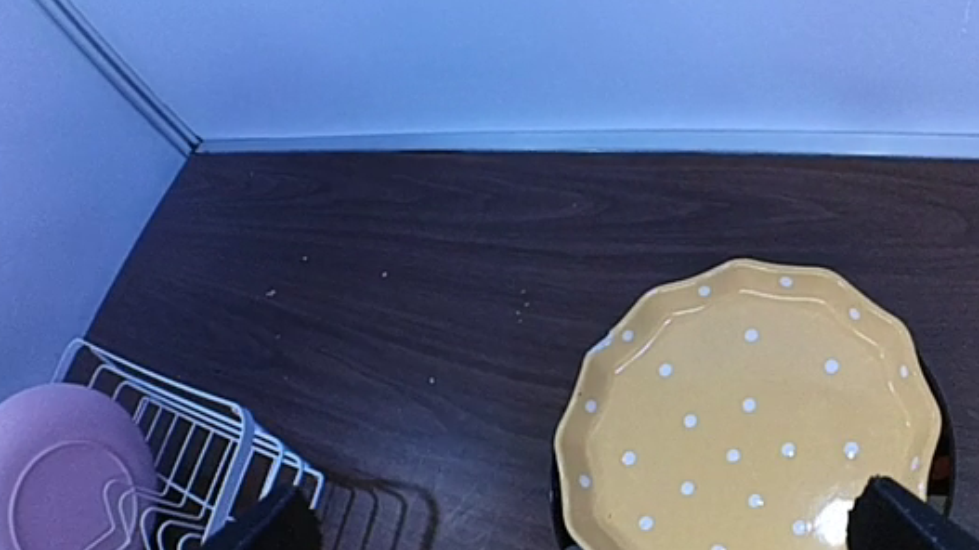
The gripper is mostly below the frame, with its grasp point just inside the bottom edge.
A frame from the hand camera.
The left/right displacement of the yellow dotted plate near (751, 441) relative to the tool tip is 8.7 cm to the right.
Looking down the gripper's axis, the fingertips are behind the yellow dotted plate near (751, 441) by 15.7 cm.
